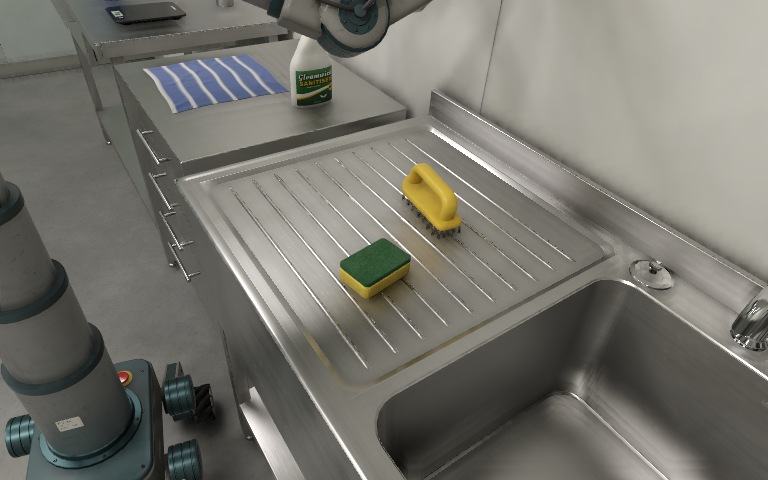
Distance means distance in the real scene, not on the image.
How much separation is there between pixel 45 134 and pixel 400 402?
297.6 centimetres

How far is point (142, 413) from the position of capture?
43.71 inches

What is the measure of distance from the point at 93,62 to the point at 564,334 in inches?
71.32

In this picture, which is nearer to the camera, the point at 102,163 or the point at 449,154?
the point at 449,154

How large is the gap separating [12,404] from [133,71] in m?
1.07

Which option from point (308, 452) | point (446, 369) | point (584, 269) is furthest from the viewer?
point (584, 269)

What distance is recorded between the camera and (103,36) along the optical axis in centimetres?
148.8

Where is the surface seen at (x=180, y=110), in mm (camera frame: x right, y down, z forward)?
(-490, -312, 1214)

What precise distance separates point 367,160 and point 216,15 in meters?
1.04

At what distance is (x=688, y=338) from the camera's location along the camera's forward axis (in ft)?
2.42

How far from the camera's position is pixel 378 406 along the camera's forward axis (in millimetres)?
596

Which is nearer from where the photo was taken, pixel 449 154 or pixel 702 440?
pixel 702 440

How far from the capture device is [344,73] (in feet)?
4.79

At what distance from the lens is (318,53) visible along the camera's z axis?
1.20 meters

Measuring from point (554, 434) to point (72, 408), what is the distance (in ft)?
2.87

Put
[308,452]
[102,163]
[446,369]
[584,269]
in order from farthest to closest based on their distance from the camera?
[102,163] → [584,269] → [308,452] → [446,369]

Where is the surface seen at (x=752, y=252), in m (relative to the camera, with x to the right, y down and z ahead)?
(0.538, 0.018, 0.736)

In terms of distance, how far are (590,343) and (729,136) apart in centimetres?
39.1

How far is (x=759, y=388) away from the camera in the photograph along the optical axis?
67.6 centimetres

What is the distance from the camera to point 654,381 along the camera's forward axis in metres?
0.81

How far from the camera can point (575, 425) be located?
909mm

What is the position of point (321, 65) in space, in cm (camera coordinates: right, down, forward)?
(-15.0, -42.0, 121.2)

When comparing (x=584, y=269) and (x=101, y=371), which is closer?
(x=584, y=269)
